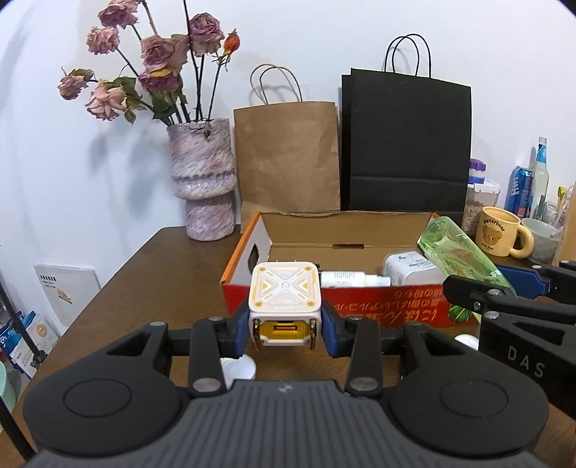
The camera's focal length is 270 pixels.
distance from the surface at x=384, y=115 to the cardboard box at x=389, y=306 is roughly 34.0 centimetres
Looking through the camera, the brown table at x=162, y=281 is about 41.1 centimetres away.
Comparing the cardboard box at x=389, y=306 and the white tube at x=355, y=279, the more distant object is the white tube.
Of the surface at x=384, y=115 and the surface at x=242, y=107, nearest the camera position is the surface at x=384, y=115.
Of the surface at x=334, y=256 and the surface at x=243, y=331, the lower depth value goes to the surface at x=243, y=331.
